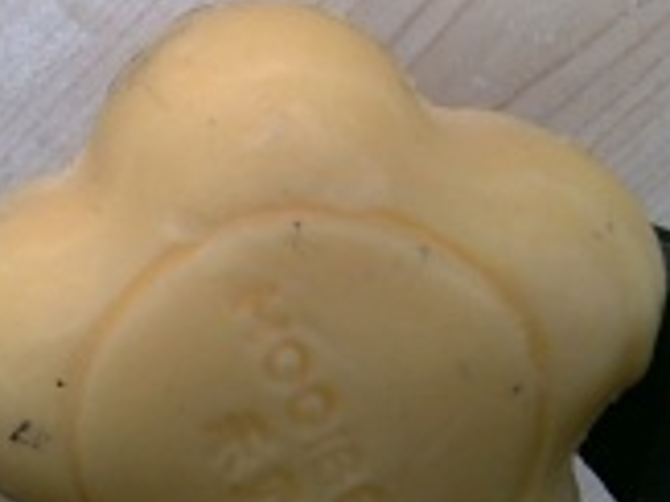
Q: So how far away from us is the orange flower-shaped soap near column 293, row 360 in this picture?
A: ~6 cm
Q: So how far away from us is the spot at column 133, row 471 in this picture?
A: ~6 cm
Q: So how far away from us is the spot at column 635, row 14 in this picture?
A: ~13 cm
